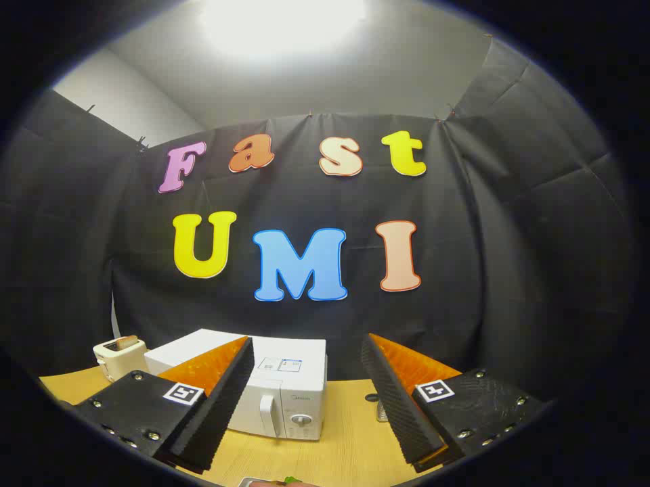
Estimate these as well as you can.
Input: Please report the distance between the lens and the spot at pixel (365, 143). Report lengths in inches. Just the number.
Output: 33.9
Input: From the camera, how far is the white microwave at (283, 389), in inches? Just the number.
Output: 11.5
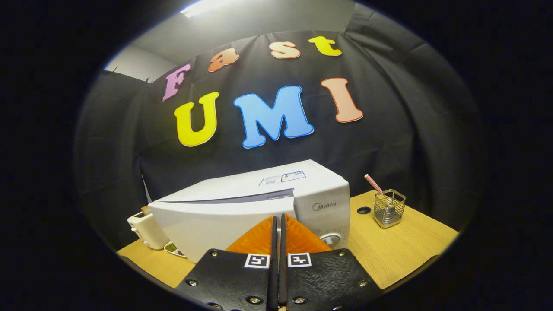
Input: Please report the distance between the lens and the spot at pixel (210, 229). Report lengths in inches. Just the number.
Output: 6.0
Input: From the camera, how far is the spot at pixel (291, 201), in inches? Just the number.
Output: 6.0
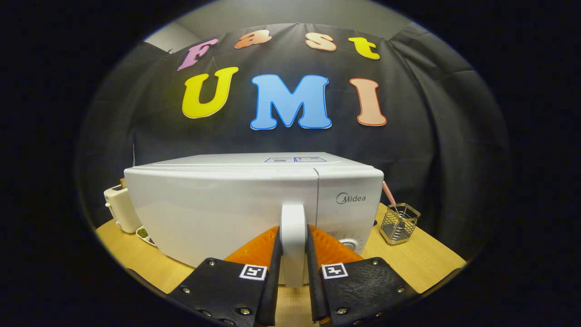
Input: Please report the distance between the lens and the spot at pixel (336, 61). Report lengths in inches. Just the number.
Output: 20.2
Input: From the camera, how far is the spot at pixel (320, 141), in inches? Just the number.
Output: 22.0
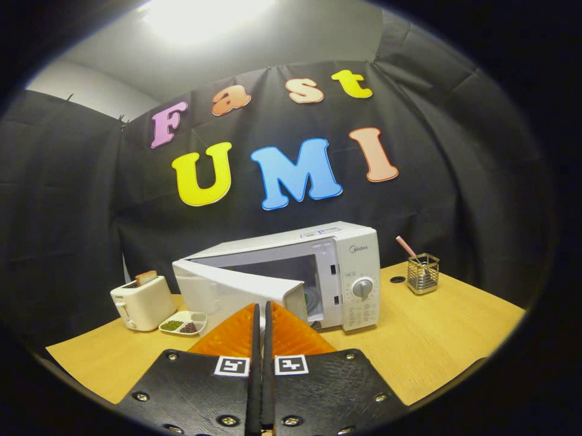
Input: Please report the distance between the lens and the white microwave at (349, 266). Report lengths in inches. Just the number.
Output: 12.7
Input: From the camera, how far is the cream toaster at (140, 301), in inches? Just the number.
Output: 15.9
